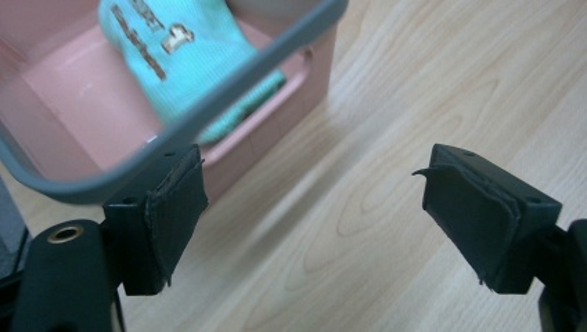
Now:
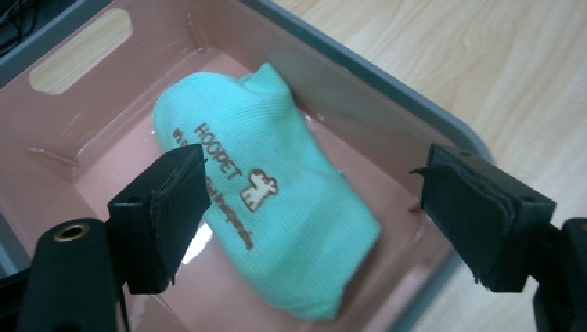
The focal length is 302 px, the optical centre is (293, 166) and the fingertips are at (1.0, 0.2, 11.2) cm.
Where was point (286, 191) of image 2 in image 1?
[202, 41]
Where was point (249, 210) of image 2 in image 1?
[167, 54]
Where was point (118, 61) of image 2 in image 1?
out of view
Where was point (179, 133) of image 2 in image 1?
[116, 6]
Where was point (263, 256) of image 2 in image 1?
[175, 84]
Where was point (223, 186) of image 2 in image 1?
[148, 38]
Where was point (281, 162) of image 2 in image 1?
[203, 29]
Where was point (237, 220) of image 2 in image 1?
[156, 64]
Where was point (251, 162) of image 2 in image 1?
[173, 20]
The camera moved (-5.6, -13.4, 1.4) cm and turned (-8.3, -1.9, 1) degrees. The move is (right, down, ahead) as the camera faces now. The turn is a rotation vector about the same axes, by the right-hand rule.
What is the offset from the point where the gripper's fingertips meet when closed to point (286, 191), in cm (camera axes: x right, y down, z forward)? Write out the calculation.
Match in image 1: (202, 41)
Lens distortion: small
With the camera's turn undone = (202, 41) rotated by (8.3, 1.9, -1) degrees = (204, -11)
Parallax in y = -11 − 191 = -202 px
Pixels from centre = -11 − 166 = -177 px
Depth = (focal length × move down − pixels from centre × move ahead) / parallax = (302 × (-13.4) − (-177) × 1.4) / (-202) = (-4046.8 − (-247.8)) / (-202) = -3799 / (-202) = 18.8 cm
Right of the camera = (x − centre x) × depth / focal length = (286 − 293) × 18.8 / 302 = -0.4 cm
Down from the camera = (y − centre y) × depth / focal length = (191 − 166) × 18.8 / 302 = 1.6 cm
From the fingertips = (right, down, depth) − fingertips = (-0.4, 1.6, 18.8) − (1.0, 0.2, 11.2) = (-1.4, 1.4, 7.6) cm
Between the fingers? no
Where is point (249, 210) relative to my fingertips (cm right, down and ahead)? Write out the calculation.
Match in image 1: (167, 54)
Lens distortion: small
With the camera's turn undone = (167, 54) rotated by (8.3, 1.9, -1) degrees = (168, 5)
Parallax in y = 5 − 210 = -205 px
Pixels from centre = 5 − 166 = -161 px
Depth = (focal length × move down − pixels from centre × move ahead) / parallax = (302 × (-13.4) − (-161) × 1.4) / (-205) = (-4046.8 − (-225.4)) / (-205) = -3821.4 / (-205) = 18.6 cm
Right of the camera = (x − centre x) × depth / focal length = (249 − 293) × 18.6 / 302 = -2.7 cm
Down from the camera = (y − centre y) × depth / focal length = (210 − 166) × 18.6 / 302 = 2.7 cm
From the fingertips = (right, down, depth) − fingertips = (-2.7, 2.7, 18.6) − (1.0, 0.2, 11.2) = (-3.7, 2.5, 7.4) cm
Between the fingers? no
